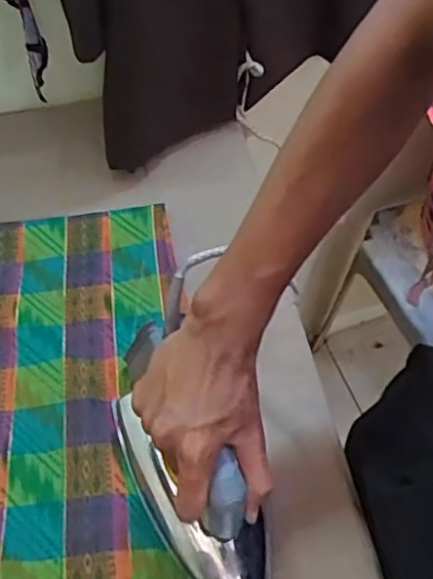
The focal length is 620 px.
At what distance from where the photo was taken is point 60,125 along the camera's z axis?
2.623 ft

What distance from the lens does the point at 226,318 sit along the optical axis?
43.8 centimetres

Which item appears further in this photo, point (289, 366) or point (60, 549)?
point (289, 366)

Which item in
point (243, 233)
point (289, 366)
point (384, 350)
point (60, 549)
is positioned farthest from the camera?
point (384, 350)

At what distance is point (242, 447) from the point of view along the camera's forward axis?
17.70 inches

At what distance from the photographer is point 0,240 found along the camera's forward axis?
653mm

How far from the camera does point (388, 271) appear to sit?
1.125 metres

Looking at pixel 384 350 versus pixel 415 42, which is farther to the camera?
pixel 384 350

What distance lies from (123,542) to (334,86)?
36.0cm

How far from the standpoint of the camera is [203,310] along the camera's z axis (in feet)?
1.458

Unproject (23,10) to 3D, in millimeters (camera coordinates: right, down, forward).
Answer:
(-202, -292, 607)

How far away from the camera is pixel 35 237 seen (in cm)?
65.8

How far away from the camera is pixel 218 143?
0.795 meters

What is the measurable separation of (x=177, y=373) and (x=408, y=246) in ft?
2.785

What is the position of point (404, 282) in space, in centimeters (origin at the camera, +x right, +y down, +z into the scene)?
(32.5, -1.6, 111.8)

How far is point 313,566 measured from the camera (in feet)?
1.620

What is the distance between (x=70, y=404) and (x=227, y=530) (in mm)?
175

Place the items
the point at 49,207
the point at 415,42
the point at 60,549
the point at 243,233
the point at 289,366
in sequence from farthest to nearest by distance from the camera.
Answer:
the point at 49,207 > the point at 289,366 > the point at 60,549 > the point at 243,233 > the point at 415,42

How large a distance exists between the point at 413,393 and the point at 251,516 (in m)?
0.171

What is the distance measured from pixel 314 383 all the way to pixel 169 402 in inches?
7.65

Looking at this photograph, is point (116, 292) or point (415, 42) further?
point (116, 292)

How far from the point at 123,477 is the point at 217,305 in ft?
0.572

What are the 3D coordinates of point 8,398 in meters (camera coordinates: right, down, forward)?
(-0.186, 0.096, 0.556)
